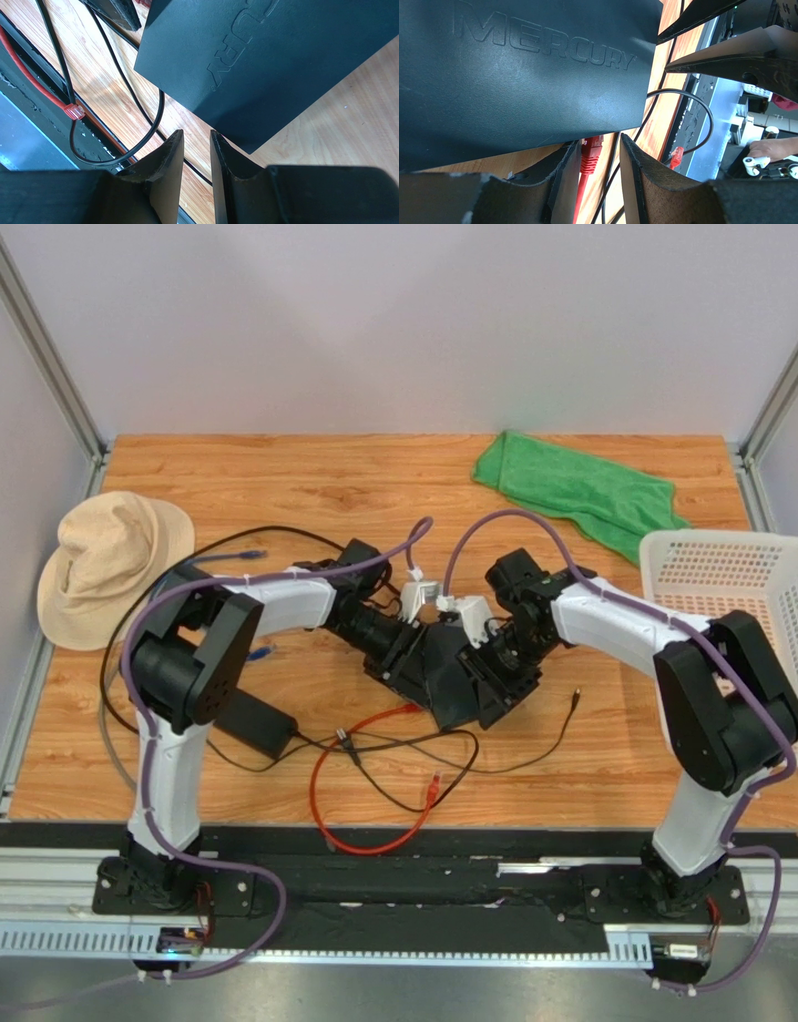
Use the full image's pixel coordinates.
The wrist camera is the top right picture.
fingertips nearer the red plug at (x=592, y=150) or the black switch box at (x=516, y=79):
the red plug
